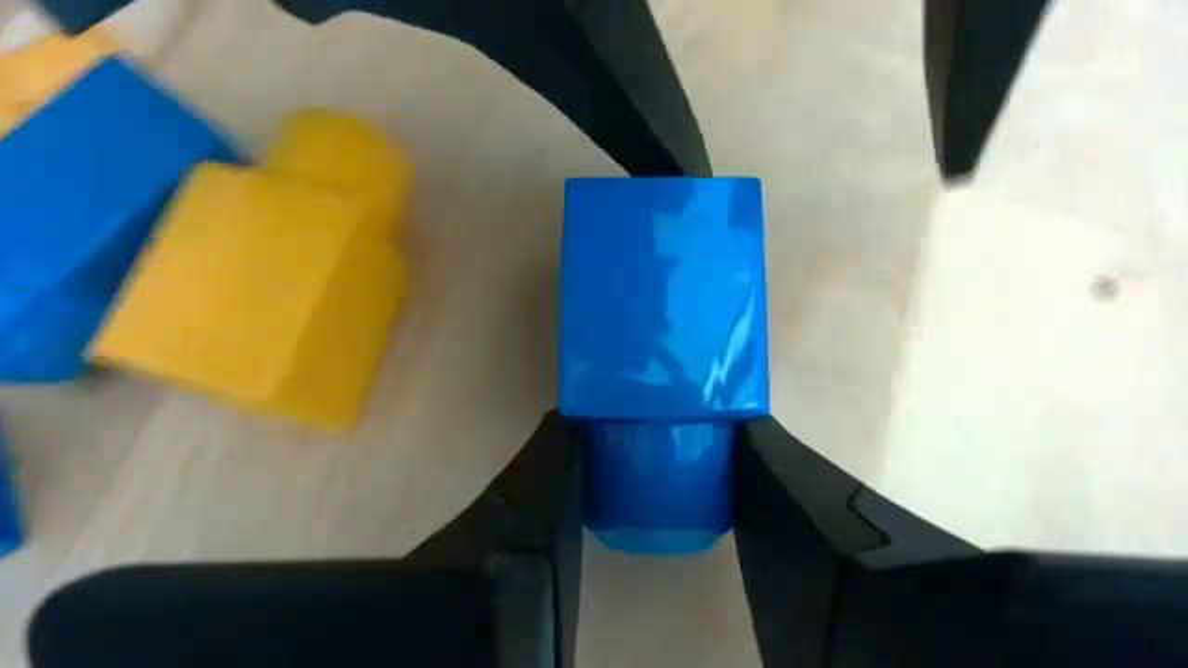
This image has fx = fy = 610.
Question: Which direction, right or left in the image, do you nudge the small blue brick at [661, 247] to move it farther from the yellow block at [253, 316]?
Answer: right

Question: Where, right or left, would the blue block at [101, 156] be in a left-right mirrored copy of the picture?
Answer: right

